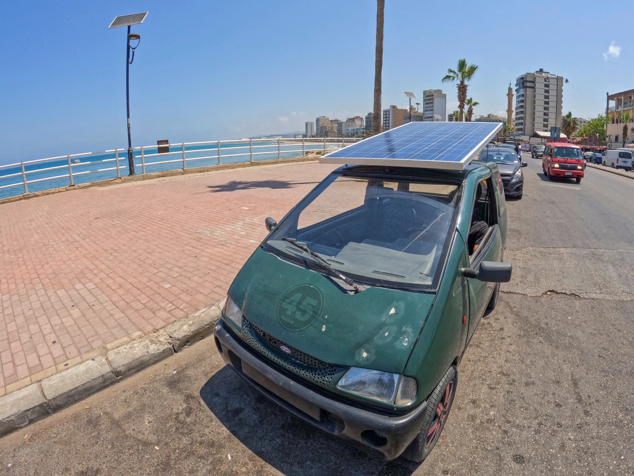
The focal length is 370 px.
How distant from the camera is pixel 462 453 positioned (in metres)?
2.41

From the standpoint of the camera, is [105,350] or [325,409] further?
[105,350]

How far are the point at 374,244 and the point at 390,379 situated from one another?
1.11m

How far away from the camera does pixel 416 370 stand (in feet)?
6.59

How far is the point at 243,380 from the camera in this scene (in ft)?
9.45

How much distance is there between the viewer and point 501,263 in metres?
2.45

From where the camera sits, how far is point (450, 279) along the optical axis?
7.75 feet

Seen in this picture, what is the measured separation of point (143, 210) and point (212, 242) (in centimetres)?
388

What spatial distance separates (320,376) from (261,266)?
100 cm

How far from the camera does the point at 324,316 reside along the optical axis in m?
2.24

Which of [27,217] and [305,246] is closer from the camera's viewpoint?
[305,246]

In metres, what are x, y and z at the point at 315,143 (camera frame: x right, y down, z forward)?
(-0.10, -6.52, 25.59)

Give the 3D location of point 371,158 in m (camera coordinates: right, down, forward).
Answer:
(0.46, -0.68, 3.20)

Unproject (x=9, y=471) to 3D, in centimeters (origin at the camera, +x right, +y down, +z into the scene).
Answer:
(-198, 151, 239)

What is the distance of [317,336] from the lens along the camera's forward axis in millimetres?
2166

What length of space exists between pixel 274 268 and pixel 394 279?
2.86 feet

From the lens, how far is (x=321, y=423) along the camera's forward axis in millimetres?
2123

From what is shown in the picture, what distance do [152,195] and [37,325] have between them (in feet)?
26.1

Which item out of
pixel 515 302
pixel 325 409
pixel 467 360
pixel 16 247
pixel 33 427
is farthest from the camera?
pixel 16 247

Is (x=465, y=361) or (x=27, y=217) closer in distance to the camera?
(x=465, y=361)

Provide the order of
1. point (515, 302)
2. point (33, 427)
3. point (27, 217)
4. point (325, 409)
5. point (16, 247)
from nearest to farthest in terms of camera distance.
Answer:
point (325, 409), point (33, 427), point (515, 302), point (16, 247), point (27, 217)

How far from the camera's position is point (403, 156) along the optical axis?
313cm

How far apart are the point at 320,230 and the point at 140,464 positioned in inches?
81.5
